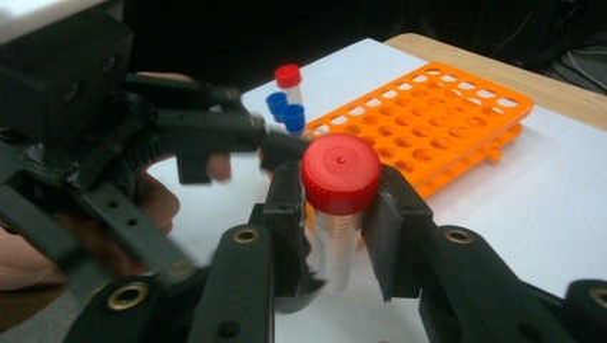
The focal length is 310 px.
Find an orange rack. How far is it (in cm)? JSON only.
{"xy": [437, 119], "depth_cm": 29.5}
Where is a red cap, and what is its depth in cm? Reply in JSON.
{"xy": [340, 160], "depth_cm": 7.0}
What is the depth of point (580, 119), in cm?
35.4
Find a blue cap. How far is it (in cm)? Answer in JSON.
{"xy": [277, 103], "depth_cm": 22.6}
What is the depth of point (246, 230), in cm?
6.6
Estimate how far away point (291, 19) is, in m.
1.056
